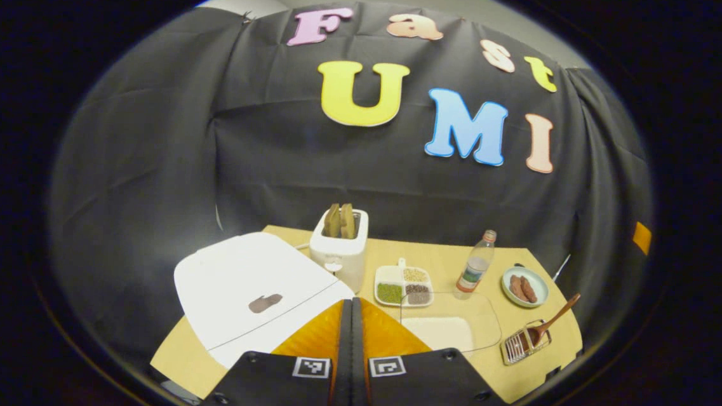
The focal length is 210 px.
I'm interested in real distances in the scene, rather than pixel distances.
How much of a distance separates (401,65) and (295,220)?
3.011 feet

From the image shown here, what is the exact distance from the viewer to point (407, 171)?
31.06 inches

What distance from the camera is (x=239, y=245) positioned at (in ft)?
1.259

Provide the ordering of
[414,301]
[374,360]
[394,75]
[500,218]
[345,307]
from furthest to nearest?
[500,218] → [394,75] → [414,301] → [345,307] → [374,360]

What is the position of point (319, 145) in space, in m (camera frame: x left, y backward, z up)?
(0.166, -0.779, 0.268)

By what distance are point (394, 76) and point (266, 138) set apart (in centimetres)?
61.1

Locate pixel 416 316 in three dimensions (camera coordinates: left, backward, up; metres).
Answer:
(-0.143, -0.417, -0.315)

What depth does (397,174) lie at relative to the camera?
798 millimetres

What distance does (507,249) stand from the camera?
0.792 meters

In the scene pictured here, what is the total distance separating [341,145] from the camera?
2.543ft

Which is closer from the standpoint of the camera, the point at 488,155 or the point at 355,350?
the point at 355,350

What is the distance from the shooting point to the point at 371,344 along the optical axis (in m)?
0.079

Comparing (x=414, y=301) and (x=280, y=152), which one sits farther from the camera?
(x=280, y=152)

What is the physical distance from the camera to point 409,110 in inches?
27.64

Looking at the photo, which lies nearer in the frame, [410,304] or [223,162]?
[410,304]

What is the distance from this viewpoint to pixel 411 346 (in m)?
0.074

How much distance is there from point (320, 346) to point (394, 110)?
80.6cm

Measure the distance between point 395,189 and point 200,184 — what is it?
0.892 m

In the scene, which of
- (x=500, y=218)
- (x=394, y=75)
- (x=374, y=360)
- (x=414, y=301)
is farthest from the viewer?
(x=500, y=218)

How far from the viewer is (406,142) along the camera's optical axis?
2.451 feet

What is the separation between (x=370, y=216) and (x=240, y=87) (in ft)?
3.073

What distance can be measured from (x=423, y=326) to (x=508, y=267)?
53.4 cm

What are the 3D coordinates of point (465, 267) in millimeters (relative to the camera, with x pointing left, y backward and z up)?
(-296, -486, -197)
